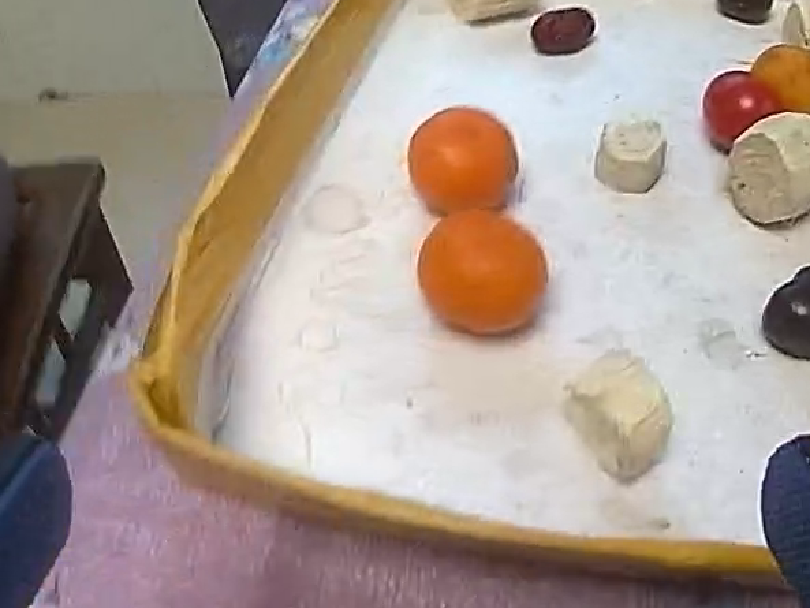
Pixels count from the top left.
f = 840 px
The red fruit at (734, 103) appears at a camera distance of 278 mm.
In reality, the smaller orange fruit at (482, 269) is 34 mm wide.
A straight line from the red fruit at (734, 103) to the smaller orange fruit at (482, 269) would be 125 mm long.
